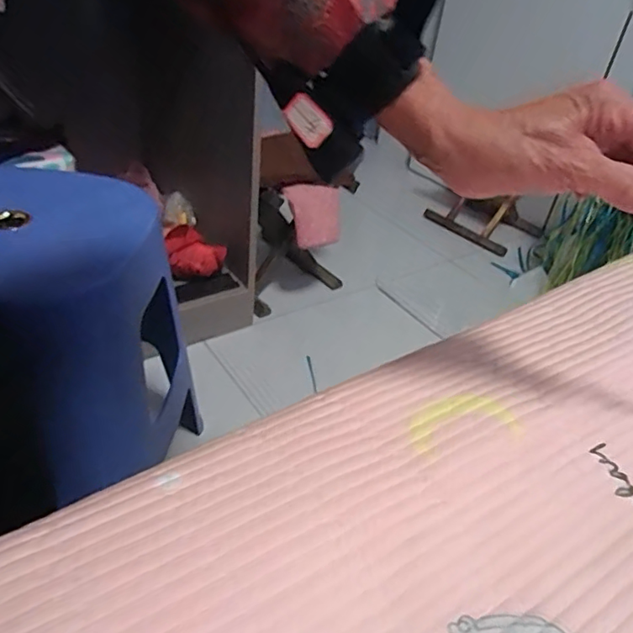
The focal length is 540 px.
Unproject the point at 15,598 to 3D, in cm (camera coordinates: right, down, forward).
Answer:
(-14.5, 13.6, 26.0)

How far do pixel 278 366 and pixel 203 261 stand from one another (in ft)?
0.907

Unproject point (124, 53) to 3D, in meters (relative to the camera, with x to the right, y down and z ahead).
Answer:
(-0.441, -0.607, 1.256)

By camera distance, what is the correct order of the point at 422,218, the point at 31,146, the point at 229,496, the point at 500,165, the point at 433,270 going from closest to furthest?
the point at 500,165 < the point at 229,496 < the point at 31,146 < the point at 433,270 < the point at 422,218

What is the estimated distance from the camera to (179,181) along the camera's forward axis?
1313mm

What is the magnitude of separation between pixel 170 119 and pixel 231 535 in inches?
48.55

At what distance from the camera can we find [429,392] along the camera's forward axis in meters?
0.397

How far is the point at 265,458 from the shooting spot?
340 millimetres

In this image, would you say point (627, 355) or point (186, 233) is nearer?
point (627, 355)

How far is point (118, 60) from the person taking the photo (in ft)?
4.109

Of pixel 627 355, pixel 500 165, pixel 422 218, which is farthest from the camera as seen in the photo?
pixel 422 218

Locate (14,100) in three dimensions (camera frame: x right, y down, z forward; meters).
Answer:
(-0.566, -0.406, 1.027)

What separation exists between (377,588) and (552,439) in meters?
0.167

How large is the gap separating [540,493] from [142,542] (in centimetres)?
24.0

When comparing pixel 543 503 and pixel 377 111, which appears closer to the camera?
pixel 377 111

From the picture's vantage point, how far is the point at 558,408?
1.275ft

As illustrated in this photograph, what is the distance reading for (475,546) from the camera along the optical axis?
0.305m

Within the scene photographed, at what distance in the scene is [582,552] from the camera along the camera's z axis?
31.4 centimetres

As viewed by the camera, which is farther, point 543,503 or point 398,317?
point 398,317

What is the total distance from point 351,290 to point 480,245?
0.523 metres

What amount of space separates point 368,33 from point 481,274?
4.445ft

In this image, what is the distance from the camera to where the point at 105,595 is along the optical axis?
262 mm

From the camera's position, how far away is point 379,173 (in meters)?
2.100
